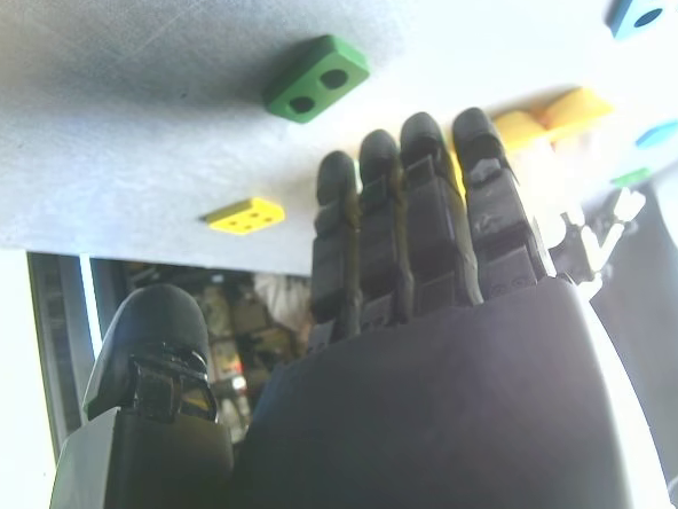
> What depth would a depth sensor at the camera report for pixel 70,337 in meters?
Maybe 0.416 metres.
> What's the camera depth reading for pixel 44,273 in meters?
Depth: 0.420 metres.
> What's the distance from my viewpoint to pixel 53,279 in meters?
Close to 0.422 metres.
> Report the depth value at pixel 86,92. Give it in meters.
The depth is 0.145 metres.
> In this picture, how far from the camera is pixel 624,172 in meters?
The camera is 0.465 metres from pixel 624,172.
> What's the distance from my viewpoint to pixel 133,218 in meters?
Roughly 0.251 metres.
